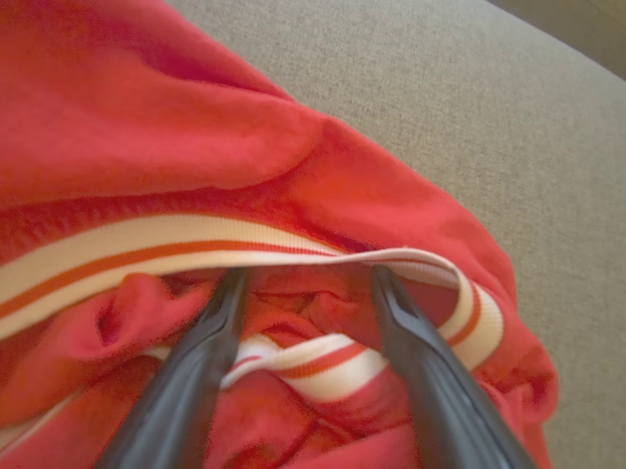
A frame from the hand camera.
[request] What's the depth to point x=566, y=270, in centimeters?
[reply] about 12.2 cm
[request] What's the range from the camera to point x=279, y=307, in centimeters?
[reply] about 9.5 cm
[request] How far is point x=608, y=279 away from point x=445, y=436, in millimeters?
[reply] about 119 mm
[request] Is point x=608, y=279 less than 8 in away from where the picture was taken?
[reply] yes
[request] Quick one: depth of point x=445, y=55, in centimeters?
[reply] about 13.8 cm
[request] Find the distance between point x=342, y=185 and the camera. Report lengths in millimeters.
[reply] about 103 mm
